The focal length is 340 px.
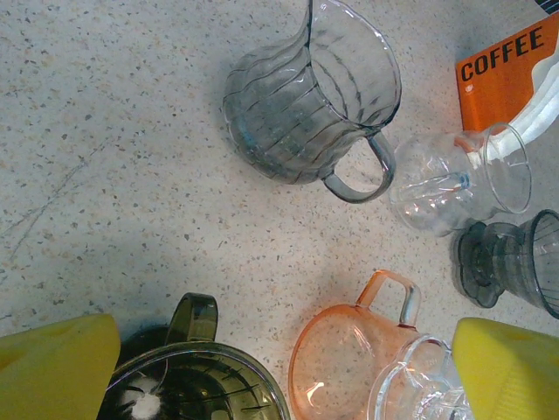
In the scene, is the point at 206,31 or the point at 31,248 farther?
the point at 206,31

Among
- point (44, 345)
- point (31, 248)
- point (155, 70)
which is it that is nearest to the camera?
point (44, 345)

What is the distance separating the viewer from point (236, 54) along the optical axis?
0.890 feet

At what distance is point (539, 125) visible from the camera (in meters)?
0.376

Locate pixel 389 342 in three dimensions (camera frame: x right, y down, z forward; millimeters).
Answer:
(69, 84, 214)

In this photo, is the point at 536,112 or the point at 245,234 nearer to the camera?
the point at 245,234

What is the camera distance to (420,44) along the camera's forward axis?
1.323 ft

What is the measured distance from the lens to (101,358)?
0.086 m

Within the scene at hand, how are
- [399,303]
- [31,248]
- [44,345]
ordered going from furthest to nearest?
[399,303]
[31,248]
[44,345]

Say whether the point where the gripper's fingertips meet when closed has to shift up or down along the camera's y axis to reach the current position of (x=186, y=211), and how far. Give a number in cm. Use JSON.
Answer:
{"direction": "up", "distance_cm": 3.3}

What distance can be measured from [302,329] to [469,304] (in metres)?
0.227

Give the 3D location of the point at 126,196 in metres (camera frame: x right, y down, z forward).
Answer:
(-0.098, -0.008, 0.216)

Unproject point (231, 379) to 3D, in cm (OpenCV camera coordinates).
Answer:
(-2.4, 8.4, 16.8)

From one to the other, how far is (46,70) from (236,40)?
13.7cm

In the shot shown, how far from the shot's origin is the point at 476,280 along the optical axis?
0.366m

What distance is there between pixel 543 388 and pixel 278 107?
0.186 meters

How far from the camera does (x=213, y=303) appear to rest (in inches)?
6.55

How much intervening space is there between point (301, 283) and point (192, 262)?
3.57 inches

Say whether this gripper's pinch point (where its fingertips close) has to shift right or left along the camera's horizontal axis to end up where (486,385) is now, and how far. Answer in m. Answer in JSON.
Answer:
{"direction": "right", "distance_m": 0.047}

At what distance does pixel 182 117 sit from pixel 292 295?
0.513 feet

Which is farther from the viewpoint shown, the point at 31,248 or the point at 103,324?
the point at 31,248

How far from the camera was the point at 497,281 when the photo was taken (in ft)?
1.162

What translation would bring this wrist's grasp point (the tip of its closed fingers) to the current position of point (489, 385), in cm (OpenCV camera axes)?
(4.7, 0.6, -1.5)

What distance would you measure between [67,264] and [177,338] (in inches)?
3.41

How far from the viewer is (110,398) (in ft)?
0.624

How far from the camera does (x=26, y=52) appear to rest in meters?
0.198

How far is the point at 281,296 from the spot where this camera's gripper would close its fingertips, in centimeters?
17.2
